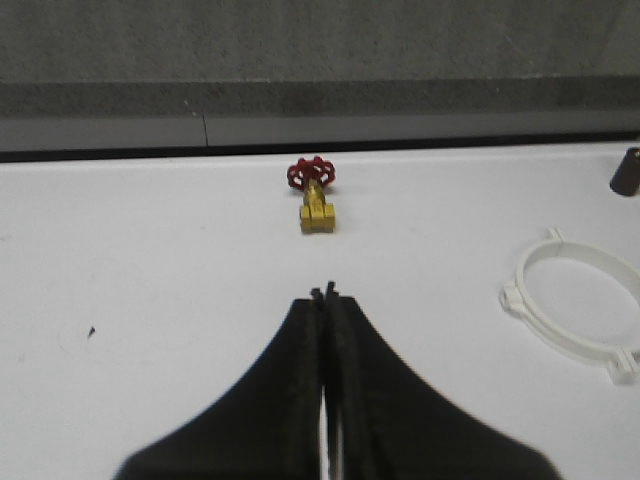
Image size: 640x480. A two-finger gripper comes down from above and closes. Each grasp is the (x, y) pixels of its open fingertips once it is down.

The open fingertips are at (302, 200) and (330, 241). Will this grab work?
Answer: No

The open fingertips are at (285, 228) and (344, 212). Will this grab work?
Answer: Yes

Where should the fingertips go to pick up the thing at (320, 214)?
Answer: [[292, 200], [332, 195]]

